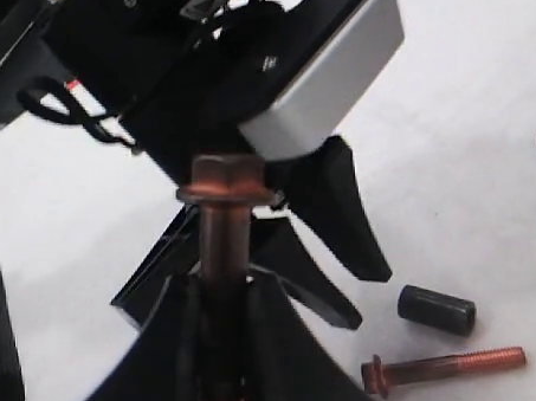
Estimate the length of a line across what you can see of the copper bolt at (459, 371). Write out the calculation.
True size ≈ 6.8 cm
Endpoints: (363, 377), (514, 368)
Apparent size = sqrt((514 - 363)^2 + (377 - 368)^2) = 151 px
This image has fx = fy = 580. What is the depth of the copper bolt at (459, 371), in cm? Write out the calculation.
Distance = focal length * true size / apparent size = 580 * 6.8 / 151 = 26.1 cm
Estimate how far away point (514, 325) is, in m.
0.274
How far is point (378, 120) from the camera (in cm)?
39.7
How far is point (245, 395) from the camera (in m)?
0.103
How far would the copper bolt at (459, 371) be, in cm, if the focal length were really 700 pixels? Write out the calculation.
Distance = focal length * true size / apparent size = 700 * 6.8 / 151 = 31.5 cm
